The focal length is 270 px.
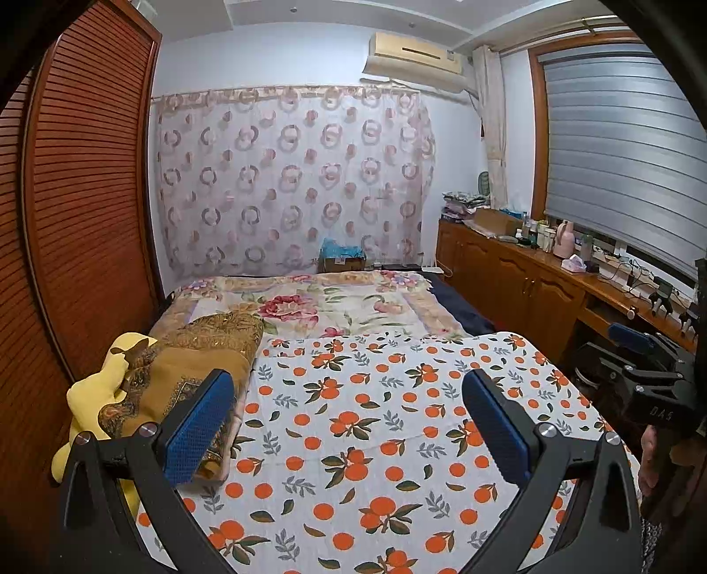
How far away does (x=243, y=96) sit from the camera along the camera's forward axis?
1.511 meters

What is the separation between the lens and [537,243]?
1.496 meters

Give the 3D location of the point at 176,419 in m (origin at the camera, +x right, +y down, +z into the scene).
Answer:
(-0.055, 0.040, 0.070)

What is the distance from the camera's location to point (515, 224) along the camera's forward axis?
62.40 inches

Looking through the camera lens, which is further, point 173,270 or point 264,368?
point 173,270

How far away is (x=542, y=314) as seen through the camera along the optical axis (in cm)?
122.1

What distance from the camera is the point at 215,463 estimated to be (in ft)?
0.746

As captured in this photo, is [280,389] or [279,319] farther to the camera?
[279,319]

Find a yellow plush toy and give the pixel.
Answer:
(94, 398)

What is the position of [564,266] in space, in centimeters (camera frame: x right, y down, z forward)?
(117.1, -16.6, 110.9)

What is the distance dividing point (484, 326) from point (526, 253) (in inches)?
28.10

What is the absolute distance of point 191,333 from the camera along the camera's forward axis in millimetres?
388

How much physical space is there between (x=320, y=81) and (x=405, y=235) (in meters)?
1.443

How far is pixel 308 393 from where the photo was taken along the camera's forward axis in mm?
378

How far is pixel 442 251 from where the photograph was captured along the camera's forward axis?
7.387 feet

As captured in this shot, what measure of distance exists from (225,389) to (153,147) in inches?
91.30

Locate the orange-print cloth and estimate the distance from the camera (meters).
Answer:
[376,424], 0.330 meters

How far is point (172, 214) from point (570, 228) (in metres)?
2.759

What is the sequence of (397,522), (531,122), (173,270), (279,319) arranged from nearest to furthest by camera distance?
(397,522) → (279,319) → (531,122) → (173,270)
